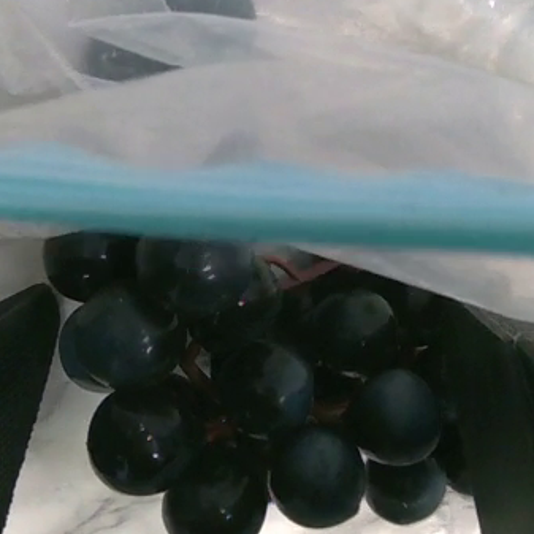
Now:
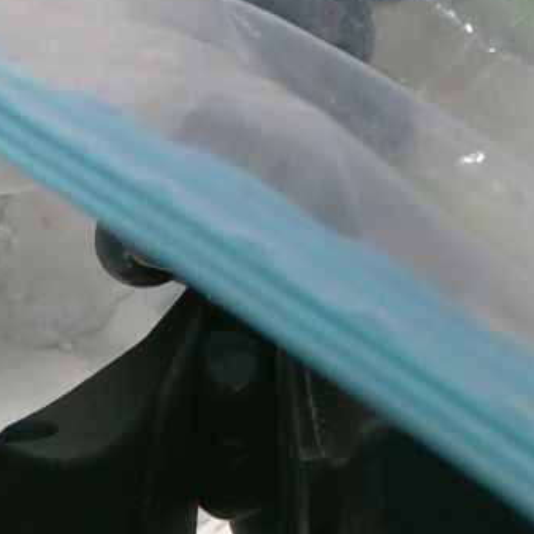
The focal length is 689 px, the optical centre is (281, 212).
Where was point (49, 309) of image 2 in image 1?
out of view
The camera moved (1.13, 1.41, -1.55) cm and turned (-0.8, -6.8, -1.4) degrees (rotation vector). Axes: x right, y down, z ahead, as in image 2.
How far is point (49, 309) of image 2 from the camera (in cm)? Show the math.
Match in image 1: out of view, so can't triangulate
Depth by eye: about 18.2 cm
